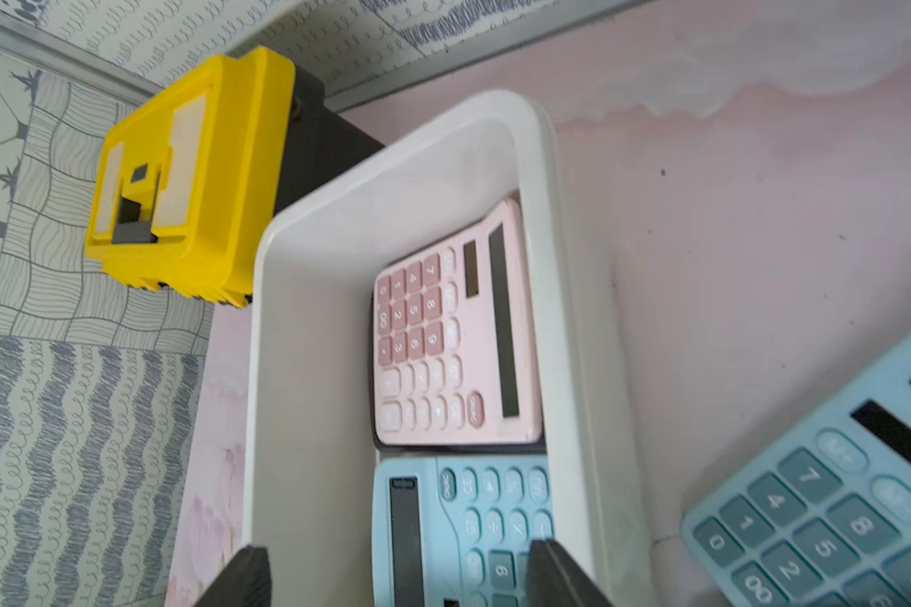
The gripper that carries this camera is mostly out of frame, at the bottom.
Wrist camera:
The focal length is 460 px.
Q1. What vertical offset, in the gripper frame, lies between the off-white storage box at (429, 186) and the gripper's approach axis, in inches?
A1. up 1.3 in

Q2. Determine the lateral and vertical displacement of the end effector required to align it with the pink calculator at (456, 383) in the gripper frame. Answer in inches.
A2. right 1.4 in, down 2.6 in

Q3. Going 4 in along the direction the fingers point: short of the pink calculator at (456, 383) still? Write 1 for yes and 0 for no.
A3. 1

